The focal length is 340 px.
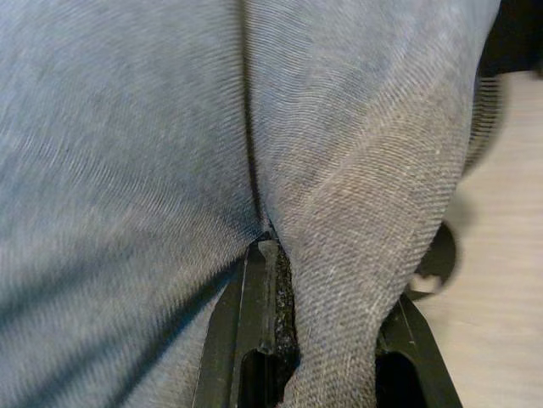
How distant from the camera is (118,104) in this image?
0.085m

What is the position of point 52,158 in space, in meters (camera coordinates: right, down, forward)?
(-0.053, -0.010, 0.082)

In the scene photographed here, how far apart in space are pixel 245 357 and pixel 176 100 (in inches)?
2.51

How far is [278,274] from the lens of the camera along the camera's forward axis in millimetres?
79

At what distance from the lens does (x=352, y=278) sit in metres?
0.063

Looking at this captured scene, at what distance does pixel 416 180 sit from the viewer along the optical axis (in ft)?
0.221

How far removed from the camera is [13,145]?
8.2cm

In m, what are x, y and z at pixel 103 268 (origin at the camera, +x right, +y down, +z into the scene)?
(-0.040, 0.016, 0.081)

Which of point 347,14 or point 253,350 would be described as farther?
point 347,14

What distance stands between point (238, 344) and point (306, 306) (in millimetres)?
15

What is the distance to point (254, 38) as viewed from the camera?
95mm

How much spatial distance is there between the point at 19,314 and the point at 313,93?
0.085 m

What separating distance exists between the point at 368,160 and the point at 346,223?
0.57 inches

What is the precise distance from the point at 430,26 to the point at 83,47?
8.4 centimetres

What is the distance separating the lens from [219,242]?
0.096 m

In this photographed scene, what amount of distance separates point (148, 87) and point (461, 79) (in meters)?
0.074

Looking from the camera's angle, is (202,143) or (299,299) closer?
(299,299)

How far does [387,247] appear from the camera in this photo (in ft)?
0.210

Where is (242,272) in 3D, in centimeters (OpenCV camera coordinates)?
(-0.7, 1.7, 8.0)

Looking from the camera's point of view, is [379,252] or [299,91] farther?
[299,91]

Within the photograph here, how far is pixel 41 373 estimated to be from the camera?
0.075 metres
